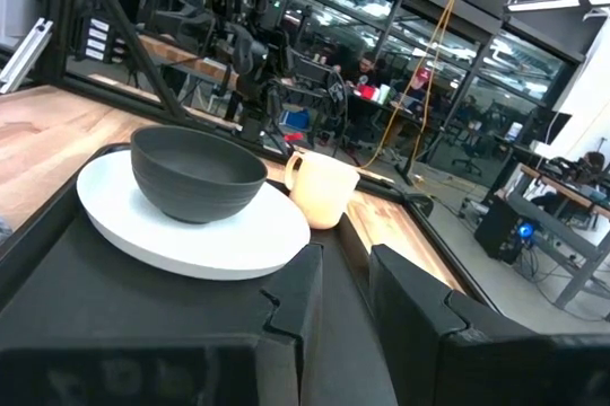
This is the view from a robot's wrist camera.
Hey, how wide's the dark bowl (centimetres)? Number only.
12.8
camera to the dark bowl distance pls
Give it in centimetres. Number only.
45.4
